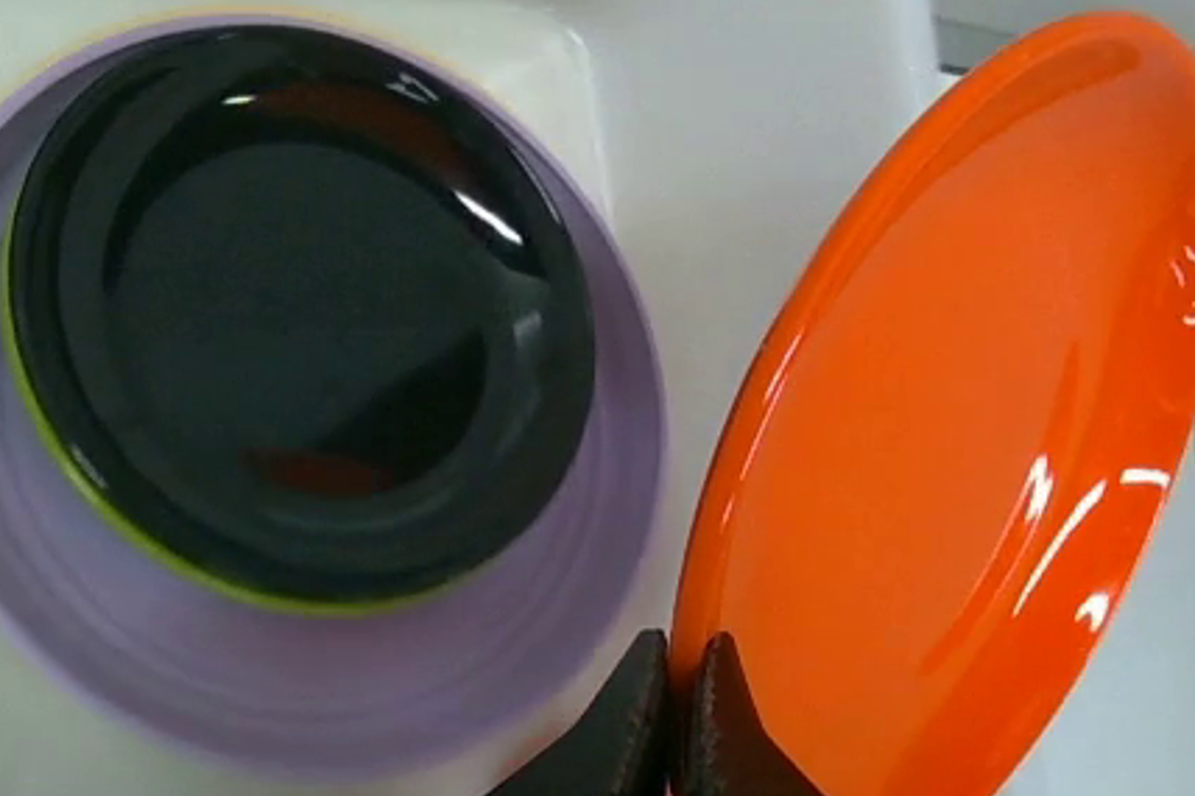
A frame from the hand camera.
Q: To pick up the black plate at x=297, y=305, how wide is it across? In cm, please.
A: 15.2
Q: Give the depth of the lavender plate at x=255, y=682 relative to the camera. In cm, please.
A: 28.5
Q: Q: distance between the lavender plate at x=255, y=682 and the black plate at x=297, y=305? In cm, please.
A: 10.0
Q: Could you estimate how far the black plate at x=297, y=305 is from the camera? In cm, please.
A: 28.9
